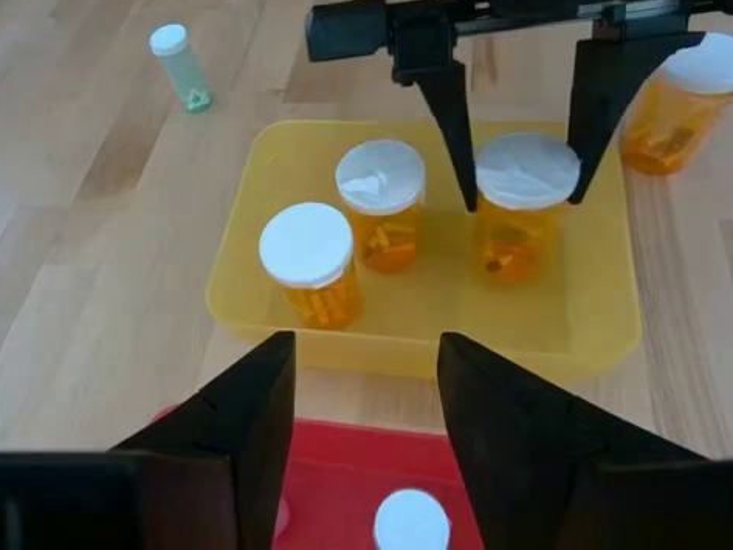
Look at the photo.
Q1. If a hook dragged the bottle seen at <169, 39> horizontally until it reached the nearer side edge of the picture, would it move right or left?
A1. left

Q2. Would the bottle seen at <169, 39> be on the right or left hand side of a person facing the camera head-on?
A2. right

